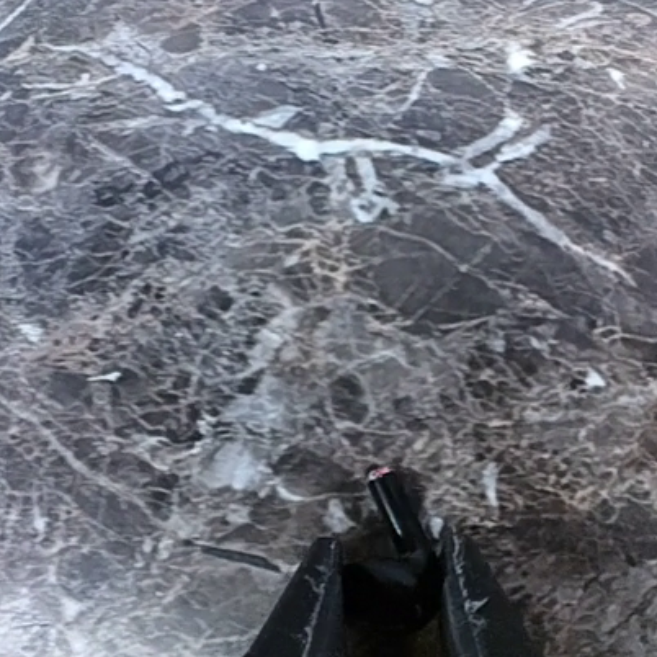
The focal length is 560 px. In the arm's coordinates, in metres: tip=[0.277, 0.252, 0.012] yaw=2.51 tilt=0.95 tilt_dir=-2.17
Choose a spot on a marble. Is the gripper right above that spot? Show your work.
Marble: at (512, 192)
Spot straight below the gripper: (391, 560)
Gap right in the picture ≈ 0.030 m
Gap up in the picture ≈ 0.084 m
Picture right, in the arm's axes = (cos(yaw), sin(yaw)) = (cos(2.51), sin(2.51)) = (-0.807, 0.590)
Picture up, in the arm's axes = (-sin(yaw), cos(yaw)) = (-0.590, -0.807)
Move = gap right * picture right + gap up * picture up = 0.030 * (-0.807, 0.590) + 0.084 * (-0.590, -0.807) = (-0.074, -0.050) m
Target = tip + move = (0.277, 0.252) + (-0.074, -0.050) = (0.203, 0.202) m
Distance to move = sqrt((-0.074)^2 + (-0.050)^2) = 0.089 m
Lined up (within 0.02 m)? 0.089 >= 0.02, so no
